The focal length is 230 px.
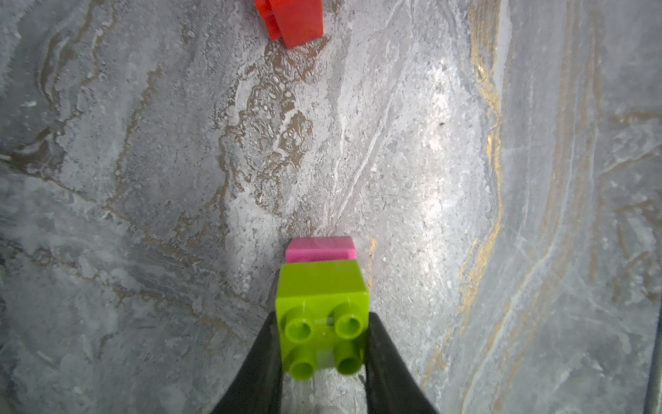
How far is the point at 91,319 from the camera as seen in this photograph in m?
0.13

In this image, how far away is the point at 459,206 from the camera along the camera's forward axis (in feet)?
0.38

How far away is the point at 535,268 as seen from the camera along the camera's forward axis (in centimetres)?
12.0

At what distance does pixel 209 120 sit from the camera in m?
0.11

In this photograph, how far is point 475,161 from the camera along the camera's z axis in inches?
4.51

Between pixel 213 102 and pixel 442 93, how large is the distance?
0.365 feet

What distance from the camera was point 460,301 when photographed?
12.2 centimetres

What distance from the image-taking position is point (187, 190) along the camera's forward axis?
118mm

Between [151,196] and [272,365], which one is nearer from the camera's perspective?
[272,365]

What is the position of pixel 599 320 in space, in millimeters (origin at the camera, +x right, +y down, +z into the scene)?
(145, 62, 122)

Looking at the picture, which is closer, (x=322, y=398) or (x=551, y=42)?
(x=551, y=42)

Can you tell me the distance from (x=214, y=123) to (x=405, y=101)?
3.69 inches

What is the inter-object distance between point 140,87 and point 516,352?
0.23 metres

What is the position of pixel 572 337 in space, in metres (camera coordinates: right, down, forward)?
(0.132, 0.071, 0.123)

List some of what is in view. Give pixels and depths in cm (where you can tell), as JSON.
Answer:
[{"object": "pink brick", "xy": [320, 248]}, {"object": "lime brick", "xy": [322, 286], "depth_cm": 7.9}]

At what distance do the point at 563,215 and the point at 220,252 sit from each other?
6.95 inches

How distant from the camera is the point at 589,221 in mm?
117

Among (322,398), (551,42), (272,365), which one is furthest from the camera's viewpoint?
(322,398)
